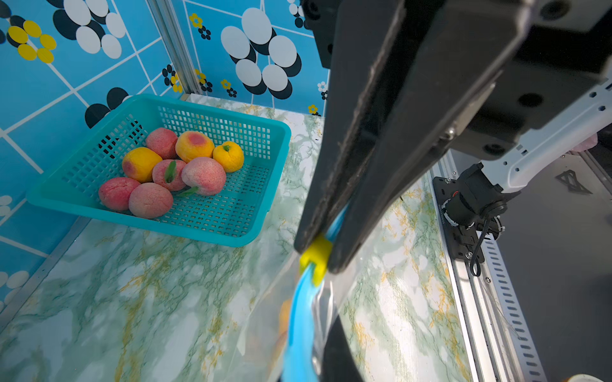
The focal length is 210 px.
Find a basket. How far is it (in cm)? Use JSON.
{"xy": [222, 219], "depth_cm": 43.5}
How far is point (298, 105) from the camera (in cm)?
71.4
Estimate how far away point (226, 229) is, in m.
0.425
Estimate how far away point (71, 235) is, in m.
0.386
